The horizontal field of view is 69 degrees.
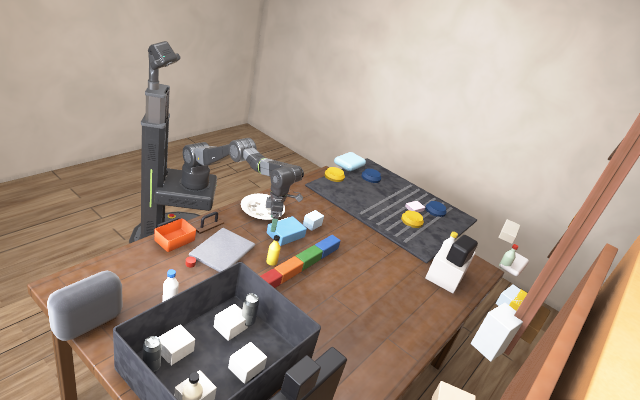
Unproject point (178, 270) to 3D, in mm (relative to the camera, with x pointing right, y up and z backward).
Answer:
(-561, -279, -1847)

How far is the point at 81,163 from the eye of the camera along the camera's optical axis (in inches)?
142.15

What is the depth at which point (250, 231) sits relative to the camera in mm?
2150

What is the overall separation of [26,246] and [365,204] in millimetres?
2028

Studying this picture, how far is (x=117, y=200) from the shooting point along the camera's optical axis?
332.5cm

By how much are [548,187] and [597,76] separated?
0.753 metres

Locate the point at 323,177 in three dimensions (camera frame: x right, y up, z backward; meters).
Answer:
(0.020, 0.130, -2.685)

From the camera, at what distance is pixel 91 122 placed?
350.6 centimetres

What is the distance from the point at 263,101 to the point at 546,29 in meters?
2.616

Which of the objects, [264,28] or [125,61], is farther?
[264,28]

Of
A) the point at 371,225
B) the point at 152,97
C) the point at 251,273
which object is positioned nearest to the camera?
the point at 251,273

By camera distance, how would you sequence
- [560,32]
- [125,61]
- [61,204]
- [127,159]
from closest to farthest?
1. [560,32]
2. [61,204]
3. [125,61]
4. [127,159]

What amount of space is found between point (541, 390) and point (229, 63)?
13.567 feet

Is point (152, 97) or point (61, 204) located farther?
point (61, 204)

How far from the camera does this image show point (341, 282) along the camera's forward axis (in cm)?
199.2

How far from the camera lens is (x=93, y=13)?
312.6 centimetres

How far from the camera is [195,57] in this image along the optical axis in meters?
3.939

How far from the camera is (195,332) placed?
1.607 m

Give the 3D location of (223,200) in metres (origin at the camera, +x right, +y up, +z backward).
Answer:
(-0.746, -0.004, -3.602)

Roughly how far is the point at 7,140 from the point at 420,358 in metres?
2.983

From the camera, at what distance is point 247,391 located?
4.270ft

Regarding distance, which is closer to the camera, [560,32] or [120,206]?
[560,32]

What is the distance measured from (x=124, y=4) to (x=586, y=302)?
345.1 cm
